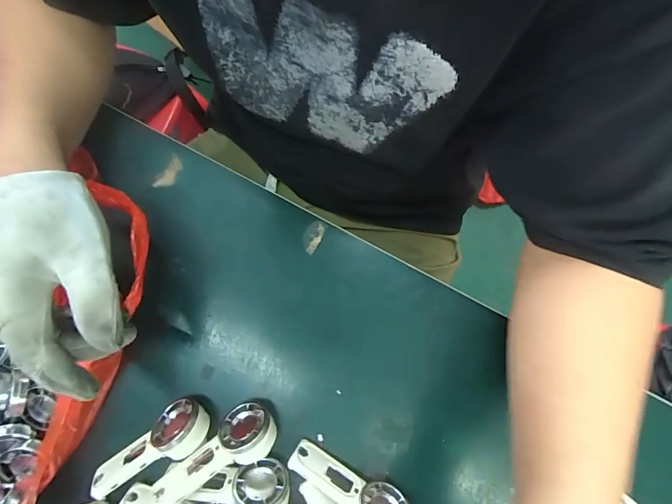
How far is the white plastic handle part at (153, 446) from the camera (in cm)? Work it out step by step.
Edge pixels: (89, 503), (202, 405)
True span ≈ 11.1 cm
Span in pixels = √((202 - 89)² + (503 - 405)²) = 150 px
Focal length ≈ 380 px
Distance from the camera = focal length × true span / span in pixels = 380 × 11.1 / 150 = 28.1 cm
